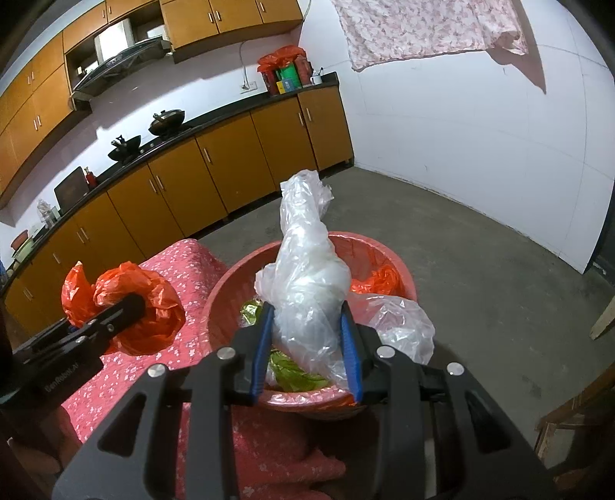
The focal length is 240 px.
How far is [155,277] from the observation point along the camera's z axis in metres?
0.15

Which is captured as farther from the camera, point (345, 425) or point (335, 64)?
point (335, 64)

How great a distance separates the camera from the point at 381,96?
1.20 metres

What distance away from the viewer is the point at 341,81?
4.624 feet

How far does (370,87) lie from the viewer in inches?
48.10

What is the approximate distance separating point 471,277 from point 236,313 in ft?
2.73

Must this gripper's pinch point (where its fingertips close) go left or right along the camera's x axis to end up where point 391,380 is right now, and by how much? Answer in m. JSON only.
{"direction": "right", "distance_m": 0.024}

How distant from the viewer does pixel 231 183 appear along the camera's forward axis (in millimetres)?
1549

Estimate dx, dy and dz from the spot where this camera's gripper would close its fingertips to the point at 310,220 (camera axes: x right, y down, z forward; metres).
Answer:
(0.001, -0.054, 0.002)

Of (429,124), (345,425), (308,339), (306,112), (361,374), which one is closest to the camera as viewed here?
(361,374)

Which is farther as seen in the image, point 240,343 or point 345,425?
point 345,425

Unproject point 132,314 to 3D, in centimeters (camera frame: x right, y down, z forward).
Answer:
(-11.2, 4.1, 11.8)

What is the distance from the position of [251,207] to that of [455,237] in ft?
4.62

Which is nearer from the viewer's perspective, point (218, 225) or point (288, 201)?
point (288, 201)

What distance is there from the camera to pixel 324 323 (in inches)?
3.93

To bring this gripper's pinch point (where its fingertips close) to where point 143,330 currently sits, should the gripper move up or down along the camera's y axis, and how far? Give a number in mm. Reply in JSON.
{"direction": "down", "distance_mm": 19}

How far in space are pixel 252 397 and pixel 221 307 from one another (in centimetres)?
26.7

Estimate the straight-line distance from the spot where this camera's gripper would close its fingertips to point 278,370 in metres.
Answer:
0.13

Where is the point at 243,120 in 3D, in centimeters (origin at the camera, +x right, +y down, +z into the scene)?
(-41.9, -87.4, 136.9)

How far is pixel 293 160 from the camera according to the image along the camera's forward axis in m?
1.66

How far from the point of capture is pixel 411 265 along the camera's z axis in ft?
2.93

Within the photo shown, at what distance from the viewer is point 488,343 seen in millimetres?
522

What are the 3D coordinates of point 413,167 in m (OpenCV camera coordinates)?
(0.673, -0.525, 1.321)

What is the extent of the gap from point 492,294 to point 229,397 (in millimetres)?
911

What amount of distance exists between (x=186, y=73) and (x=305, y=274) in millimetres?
2218

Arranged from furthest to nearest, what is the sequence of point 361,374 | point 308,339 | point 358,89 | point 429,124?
point 358,89 > point 429,124 > point 308,339 > point 361,374

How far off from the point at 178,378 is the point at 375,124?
1.69 metres
